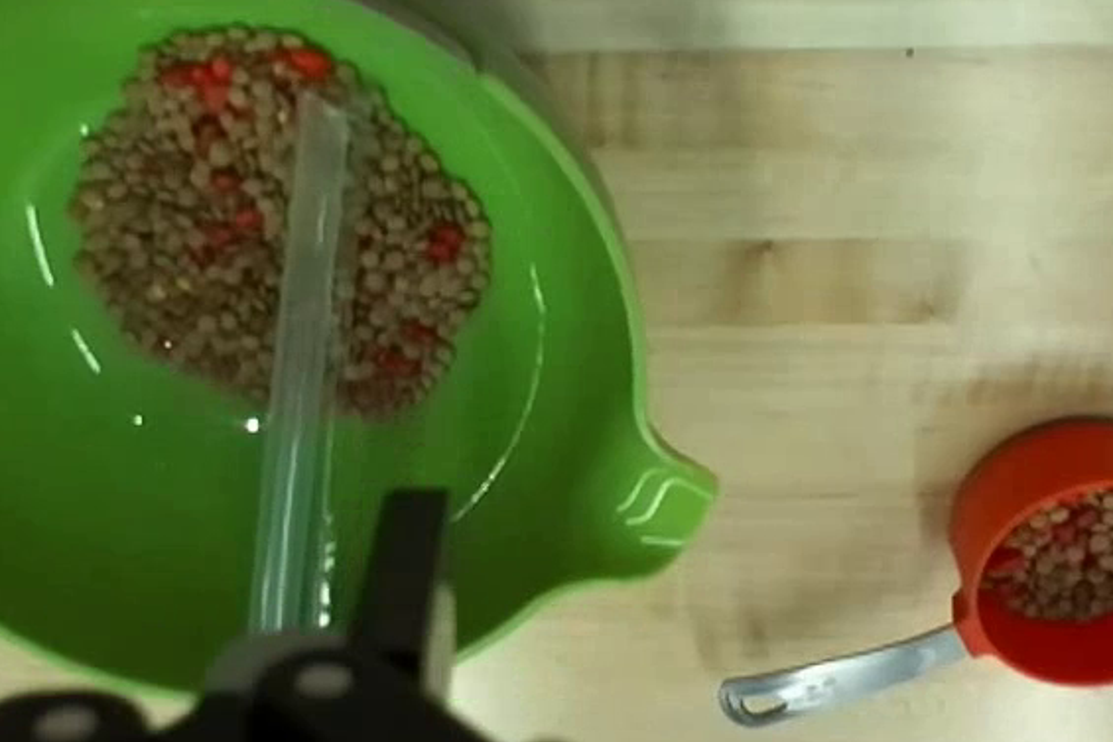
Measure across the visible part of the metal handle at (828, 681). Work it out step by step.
True size ≈ 7.4 cm
Edges: (723, 708), (966, 648)
Size in pixels = √((966 − 723)² + (708 − 648)²) = 250 px
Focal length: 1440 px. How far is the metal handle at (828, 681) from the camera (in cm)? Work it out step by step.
Distance = focal length × true size ÷ size in pixels = 1440 × 7.4 ÷ 250 = 42.6 cm
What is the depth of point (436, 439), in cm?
39.7
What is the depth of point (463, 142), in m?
0.36
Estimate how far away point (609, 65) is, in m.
0.36
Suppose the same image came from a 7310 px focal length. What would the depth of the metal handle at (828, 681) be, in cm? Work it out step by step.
Distance = focal length × true size ÷ size in pixels = 7310 × 7.4 ÷ 250 = 216.4 cm
